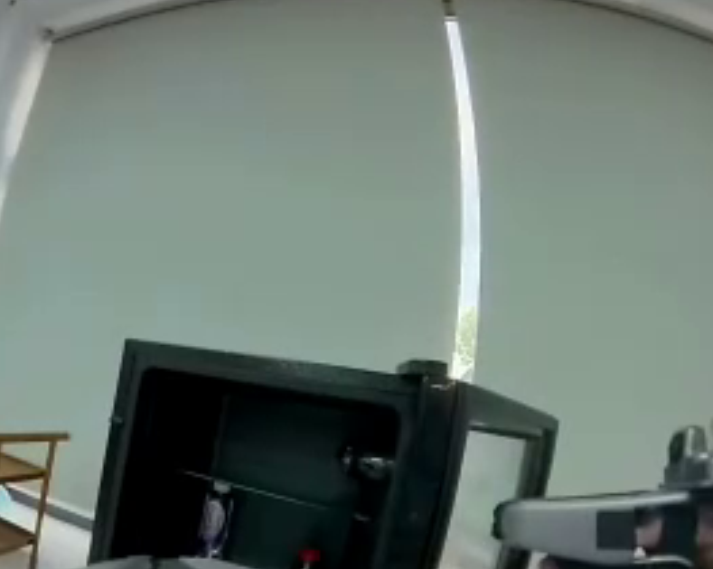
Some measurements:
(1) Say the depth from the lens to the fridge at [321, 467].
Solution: around 0.73m
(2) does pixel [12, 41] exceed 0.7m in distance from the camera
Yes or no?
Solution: yes
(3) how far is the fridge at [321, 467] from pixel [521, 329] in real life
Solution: around 0.77m
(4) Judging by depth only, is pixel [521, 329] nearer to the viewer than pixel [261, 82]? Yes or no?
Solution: yes
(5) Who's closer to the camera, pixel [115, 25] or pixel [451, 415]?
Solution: pixel [451, 415]
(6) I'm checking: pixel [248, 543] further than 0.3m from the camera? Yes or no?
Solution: yes
